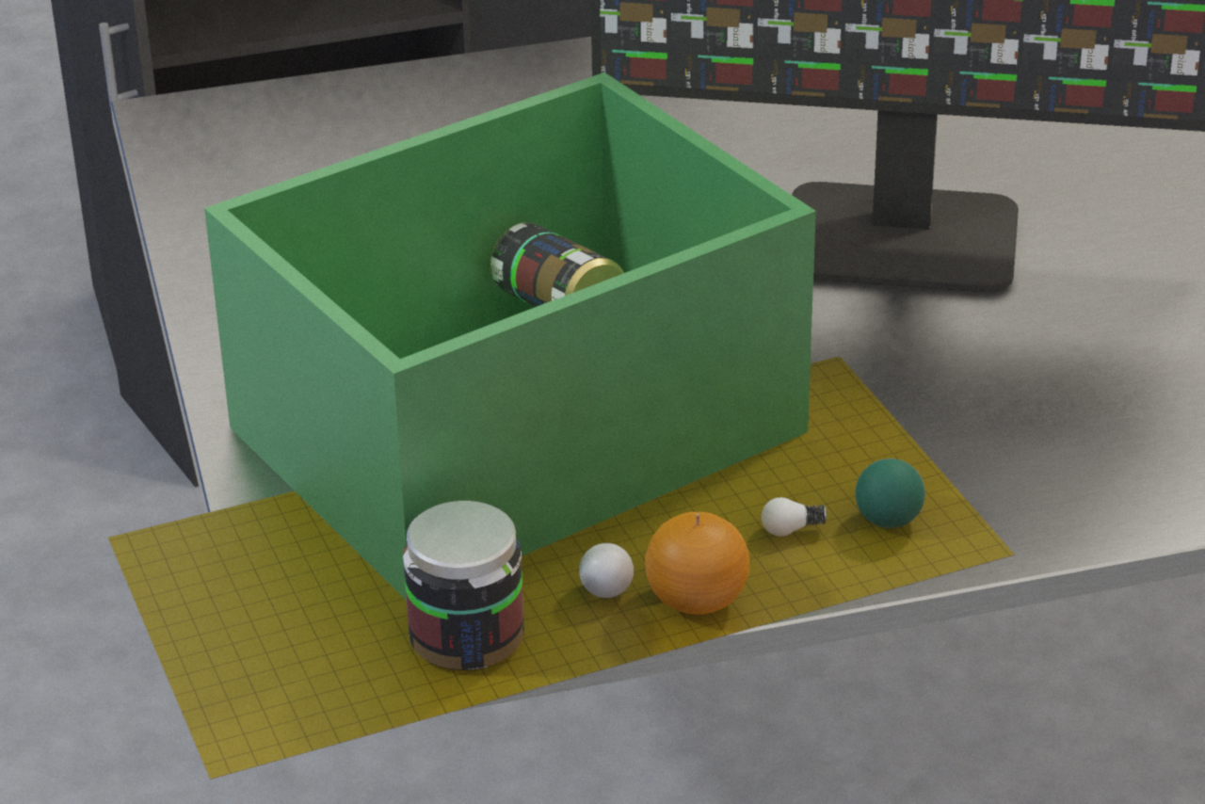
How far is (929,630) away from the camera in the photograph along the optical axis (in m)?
3.298

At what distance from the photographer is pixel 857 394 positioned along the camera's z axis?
2.328 meters

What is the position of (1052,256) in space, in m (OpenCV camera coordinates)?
(0.425, -0.138, 2.513)

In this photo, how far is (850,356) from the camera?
2379mm

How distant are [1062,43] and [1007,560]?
0.529 meters

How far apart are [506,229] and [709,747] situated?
971 mm

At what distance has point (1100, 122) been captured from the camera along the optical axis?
7.984 ft

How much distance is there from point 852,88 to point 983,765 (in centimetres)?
98.1

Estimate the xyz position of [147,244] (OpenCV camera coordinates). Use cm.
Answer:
(-43.8, -15.2, 255.7)

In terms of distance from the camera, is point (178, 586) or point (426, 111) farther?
point (426, 111)

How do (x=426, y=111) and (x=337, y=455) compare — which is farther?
(x=426, y=111)

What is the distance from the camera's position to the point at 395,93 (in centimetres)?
280.2

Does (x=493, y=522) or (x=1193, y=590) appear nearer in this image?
(x=493, y=522)

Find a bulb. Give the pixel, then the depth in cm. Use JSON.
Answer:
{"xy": [791, 516], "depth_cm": 214.4}

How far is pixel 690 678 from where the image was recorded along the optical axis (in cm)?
323.0

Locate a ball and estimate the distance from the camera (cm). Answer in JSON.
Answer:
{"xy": [606, 570], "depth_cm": 207.3}

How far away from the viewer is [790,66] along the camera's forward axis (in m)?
2.452

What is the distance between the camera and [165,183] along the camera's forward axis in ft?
8.706

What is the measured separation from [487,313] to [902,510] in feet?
1.520
